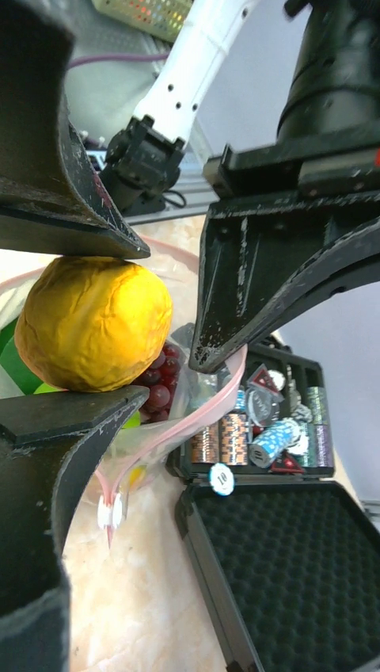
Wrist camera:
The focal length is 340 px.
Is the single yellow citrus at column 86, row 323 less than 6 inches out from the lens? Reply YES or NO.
YES
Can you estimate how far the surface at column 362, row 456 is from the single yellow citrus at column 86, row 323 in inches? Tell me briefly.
Roughly 31.2 inches in a straight line.
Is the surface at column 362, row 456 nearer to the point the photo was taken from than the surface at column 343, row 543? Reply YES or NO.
NO
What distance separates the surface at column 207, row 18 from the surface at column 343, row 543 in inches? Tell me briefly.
Around 27.0 inches, point to point.
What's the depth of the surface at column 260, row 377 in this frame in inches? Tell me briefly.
21.8 inches, roughly.
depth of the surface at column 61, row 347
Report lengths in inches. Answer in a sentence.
I'd say 4.6 inches.
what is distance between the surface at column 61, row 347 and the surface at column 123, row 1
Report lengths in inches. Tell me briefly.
Somewhere around 32.4 inches.
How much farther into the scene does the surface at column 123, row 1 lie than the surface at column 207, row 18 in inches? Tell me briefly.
About 10.6 inches further away.
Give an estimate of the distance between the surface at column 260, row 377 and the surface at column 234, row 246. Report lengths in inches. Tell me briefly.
roughly 15.9 inches
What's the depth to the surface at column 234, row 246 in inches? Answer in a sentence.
The surface at column 234, row 246 sits about 7.0 inches away.
